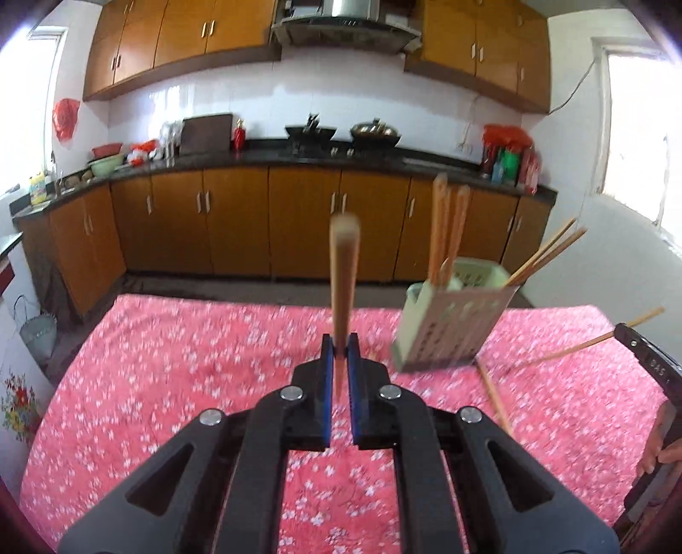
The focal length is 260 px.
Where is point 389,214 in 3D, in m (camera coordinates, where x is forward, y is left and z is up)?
(1.395, -0.277, 0.348)

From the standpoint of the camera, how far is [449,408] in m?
0.273

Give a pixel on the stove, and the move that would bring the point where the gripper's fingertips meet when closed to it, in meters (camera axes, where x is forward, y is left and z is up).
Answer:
(324, 149), offset (1.300, 0.088, 0.801)

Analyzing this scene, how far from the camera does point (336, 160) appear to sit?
4.109 feet

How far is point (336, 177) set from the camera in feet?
4.183

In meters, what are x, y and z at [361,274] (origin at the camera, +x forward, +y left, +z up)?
(1.586, -0.132, 0.024)

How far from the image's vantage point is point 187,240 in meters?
1.380

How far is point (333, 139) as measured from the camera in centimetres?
163.2

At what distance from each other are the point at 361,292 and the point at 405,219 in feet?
1.659

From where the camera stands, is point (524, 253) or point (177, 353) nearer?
point (177, 353)

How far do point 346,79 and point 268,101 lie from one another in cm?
56.2

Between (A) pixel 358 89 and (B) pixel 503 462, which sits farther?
(A) pixel 358 89

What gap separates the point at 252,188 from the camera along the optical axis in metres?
1.264

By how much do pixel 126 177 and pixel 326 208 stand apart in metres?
1.283

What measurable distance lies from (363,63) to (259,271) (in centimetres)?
159.8

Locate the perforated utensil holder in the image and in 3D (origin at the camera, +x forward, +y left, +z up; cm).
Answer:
(448, 328), at (28.6, -12.8, -6.0)

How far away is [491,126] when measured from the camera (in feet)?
5.036

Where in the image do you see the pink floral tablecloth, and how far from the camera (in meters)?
(171, 362), 0.284 meters

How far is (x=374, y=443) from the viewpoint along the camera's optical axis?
2.62 inches

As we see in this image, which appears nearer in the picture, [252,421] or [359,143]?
[252,421]
